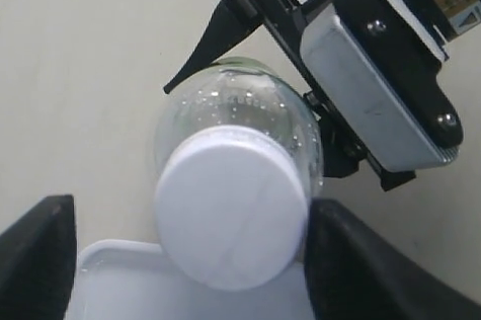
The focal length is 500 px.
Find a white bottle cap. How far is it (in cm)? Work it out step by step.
Location: (231, 204)
Opposite edges: (198, 281), (265, 134)
Size in the image = sqrt((265 - 198)^2 + (281 - 134)^2) = 162 px
Actual size ≈ 4.3 cm
Distance = focal length * actual size / size in the image = 500 * 4.3 / 162 = 13.3 cm
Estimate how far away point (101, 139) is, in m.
0.38
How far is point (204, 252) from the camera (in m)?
0.13
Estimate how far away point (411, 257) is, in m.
0.33
